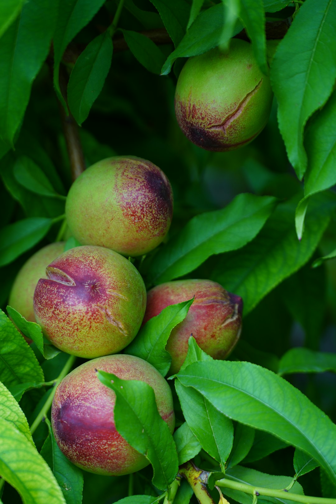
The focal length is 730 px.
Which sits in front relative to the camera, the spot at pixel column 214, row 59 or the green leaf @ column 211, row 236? the spot at pixel column 214, row 59
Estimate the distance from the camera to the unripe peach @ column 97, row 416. 11.6in
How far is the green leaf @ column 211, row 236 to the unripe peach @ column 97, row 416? 4.6in
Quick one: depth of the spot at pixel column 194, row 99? 12.8in
